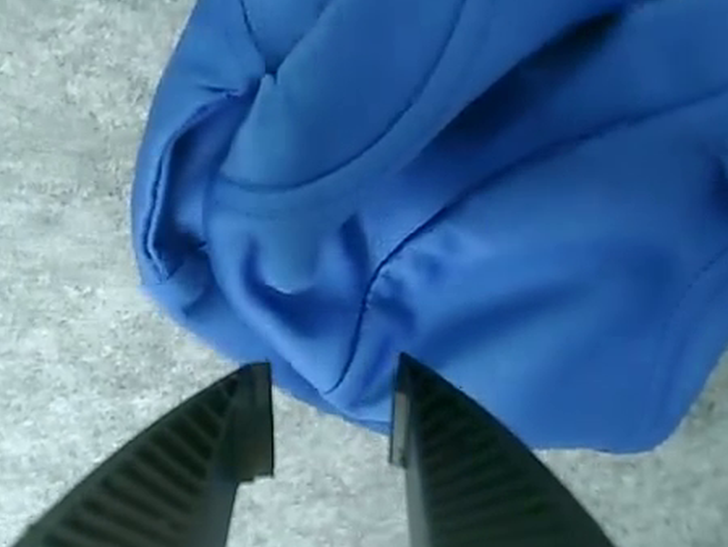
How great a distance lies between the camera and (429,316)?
16.6 cm

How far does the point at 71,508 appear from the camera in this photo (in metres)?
0.092

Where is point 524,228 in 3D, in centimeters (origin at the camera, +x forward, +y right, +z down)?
(16.0, 3.5, -1.0)

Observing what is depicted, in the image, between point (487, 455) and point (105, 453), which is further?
point (105, 453)

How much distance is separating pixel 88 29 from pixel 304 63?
66 millimetres

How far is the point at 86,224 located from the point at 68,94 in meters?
0.031

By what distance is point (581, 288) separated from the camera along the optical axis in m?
0.164

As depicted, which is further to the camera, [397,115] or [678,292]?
[678,292]

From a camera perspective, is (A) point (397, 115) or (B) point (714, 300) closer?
(A) point (397, 115)

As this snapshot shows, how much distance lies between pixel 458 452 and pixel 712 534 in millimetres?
148

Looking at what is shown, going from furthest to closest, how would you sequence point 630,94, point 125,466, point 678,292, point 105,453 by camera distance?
1. point 105,453
2. point 678,292
3. point 630,94
4. point 125,466

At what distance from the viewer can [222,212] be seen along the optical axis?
0.445ft

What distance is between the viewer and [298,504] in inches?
8.10

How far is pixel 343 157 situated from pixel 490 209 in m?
0.047

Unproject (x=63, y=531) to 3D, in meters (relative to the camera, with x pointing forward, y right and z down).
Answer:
(0.088, -0.037, 0.032)

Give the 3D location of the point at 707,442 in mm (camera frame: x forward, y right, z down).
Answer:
(205, 92, 45)

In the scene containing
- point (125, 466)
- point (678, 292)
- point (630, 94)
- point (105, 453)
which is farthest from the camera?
point (105, 453)

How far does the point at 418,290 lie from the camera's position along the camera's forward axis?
165mm

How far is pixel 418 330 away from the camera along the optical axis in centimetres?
16.6

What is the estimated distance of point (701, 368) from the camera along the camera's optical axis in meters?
0.185

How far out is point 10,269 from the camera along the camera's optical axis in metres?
0.174

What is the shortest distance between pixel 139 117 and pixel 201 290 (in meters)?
0.044

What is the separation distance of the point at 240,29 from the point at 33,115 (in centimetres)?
5.9
